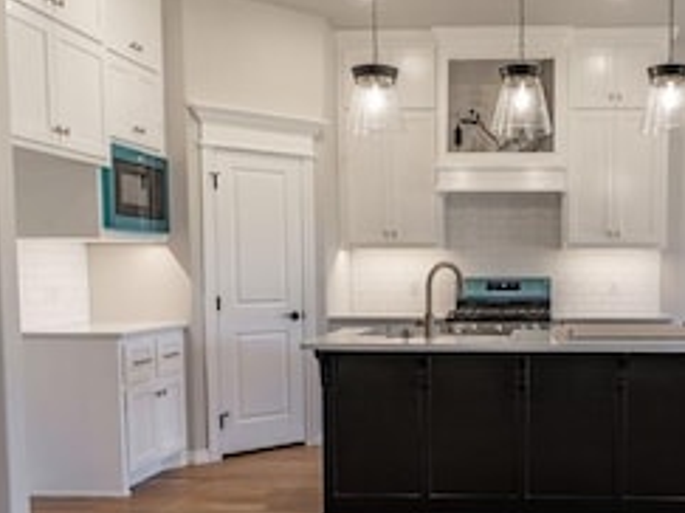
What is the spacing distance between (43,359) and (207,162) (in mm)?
1547

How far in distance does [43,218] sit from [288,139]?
1.65m

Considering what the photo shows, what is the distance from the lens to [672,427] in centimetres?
350

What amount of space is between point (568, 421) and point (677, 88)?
1.69m

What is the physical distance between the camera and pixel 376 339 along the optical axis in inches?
157

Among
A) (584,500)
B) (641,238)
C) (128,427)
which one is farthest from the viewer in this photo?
(641,238)

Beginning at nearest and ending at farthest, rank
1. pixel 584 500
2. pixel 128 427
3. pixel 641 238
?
pixel 584 500 → pixel 128 427 → pixel 641 238

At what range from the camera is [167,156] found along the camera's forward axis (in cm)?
533

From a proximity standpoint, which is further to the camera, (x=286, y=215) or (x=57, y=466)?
(x=286, y=215)

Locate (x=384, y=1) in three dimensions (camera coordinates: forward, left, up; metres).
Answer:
(5.33, -0.34, 1.68)

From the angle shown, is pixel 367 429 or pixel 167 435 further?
pixel 167 435

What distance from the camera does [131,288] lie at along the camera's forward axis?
539 cm

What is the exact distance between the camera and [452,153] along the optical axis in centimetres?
574

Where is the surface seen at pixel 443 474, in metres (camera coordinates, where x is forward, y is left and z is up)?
(3.82, -0.53, -1.12)

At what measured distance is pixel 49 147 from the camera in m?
4.23

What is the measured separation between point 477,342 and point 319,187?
239 centimetres

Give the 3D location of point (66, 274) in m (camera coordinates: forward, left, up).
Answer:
(5.31, 1.63, -0.14)

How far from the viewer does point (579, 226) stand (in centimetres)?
558

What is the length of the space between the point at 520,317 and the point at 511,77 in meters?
2.45

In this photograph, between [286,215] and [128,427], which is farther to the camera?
[286,215]

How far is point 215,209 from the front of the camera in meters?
5.34

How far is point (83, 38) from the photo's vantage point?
449 centimetres

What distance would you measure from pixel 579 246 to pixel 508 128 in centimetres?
236
